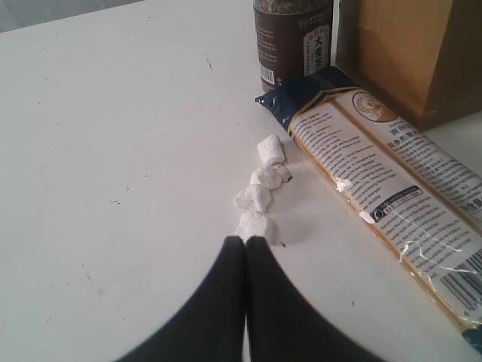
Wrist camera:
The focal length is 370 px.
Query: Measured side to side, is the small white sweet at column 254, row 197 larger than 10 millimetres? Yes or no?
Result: yes
